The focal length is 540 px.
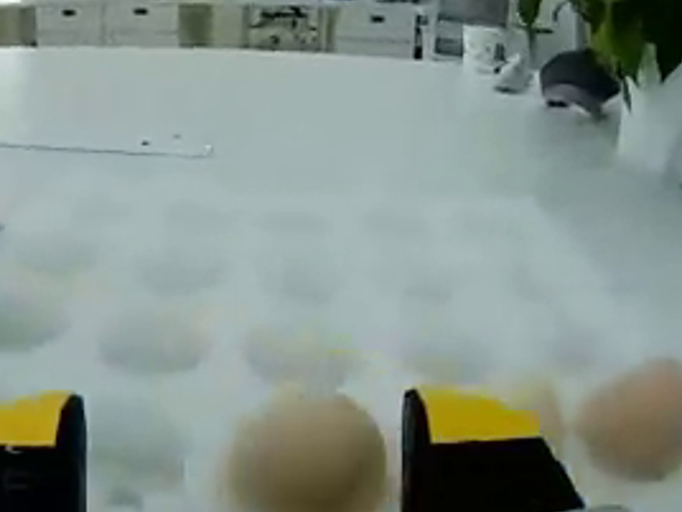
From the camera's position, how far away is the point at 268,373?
17.7 cm

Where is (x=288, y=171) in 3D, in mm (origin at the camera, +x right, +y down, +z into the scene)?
(-42, -68, 433)

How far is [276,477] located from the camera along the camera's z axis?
0.129m

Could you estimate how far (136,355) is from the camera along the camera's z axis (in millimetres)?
173

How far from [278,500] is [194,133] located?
1.436ft

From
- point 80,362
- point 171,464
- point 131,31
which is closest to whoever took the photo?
point 171,464

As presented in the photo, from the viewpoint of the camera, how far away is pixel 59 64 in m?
0.793

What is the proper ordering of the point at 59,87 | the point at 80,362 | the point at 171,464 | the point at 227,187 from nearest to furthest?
the point at 171,464 < the point at 80,362 < the point at 227,187 < the point at 59,87

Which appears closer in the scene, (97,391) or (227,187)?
(97,391)

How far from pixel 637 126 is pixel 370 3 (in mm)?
2340

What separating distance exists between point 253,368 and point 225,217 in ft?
0.388

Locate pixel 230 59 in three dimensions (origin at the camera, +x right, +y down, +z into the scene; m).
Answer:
(-0.194, -0.348, 0.896)

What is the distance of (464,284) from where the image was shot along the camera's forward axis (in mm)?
240

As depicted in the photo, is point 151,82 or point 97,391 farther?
point 151,82

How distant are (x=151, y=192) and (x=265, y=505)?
8.44 inches

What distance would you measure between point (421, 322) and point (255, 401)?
0.077 meters

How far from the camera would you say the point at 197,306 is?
0.672 ft

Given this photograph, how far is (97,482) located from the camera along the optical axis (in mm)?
125

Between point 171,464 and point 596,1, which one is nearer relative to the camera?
point 171,464

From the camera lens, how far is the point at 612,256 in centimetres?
34.0

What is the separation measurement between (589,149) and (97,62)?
2.574ft

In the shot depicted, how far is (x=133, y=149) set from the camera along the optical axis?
17.52 inches

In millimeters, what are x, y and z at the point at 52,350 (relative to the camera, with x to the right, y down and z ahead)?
(-98, 37, 166)
